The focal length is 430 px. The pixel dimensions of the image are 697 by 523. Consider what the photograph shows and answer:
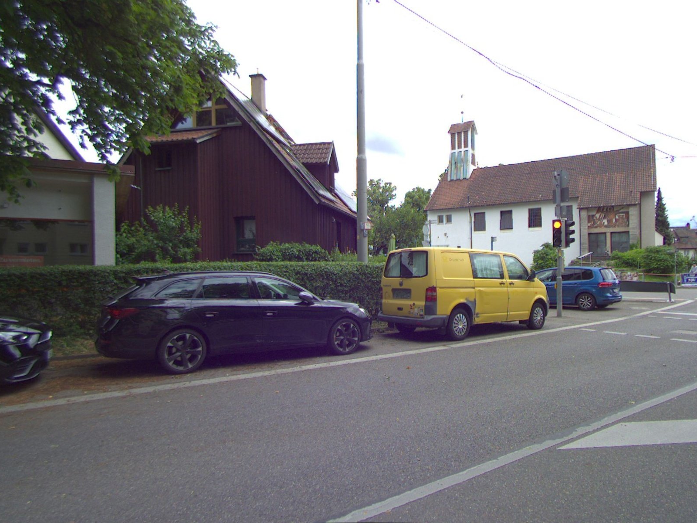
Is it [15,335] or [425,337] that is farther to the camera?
[425,337]

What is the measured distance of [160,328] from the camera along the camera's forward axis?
6101mm

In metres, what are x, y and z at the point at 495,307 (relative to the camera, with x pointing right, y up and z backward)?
(3.42, -1.02, -9.77)

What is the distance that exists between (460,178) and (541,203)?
1225 cm

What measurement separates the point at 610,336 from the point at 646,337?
0.69 meters

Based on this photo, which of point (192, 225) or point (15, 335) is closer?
point (15, 335)

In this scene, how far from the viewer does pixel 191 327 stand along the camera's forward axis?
6475 millimetres

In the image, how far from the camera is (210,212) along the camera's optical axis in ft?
54.3

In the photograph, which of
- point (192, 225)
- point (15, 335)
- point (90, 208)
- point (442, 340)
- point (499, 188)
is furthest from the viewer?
point (499, 188)

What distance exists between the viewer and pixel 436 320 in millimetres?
8746

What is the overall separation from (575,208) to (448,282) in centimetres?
4396

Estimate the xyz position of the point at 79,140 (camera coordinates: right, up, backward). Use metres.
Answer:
(-5.13, 2.22, -8.50)

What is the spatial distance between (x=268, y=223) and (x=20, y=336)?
36.8 ft

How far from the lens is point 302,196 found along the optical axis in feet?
53.1

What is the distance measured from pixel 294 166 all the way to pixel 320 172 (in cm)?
311

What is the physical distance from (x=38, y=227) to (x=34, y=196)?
4.85m

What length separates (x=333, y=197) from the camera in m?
18.0

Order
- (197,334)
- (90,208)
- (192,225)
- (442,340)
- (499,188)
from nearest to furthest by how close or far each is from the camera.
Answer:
(197,334) < (442,340) < (90,208) < (192,225) < (499,188)

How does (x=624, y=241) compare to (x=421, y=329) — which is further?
(x=624, y=241)

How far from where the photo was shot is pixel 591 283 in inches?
604

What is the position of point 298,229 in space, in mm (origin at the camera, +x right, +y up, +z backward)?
(-1850, 1159, -16217)

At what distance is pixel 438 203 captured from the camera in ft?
179

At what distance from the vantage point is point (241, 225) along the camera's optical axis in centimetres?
1883
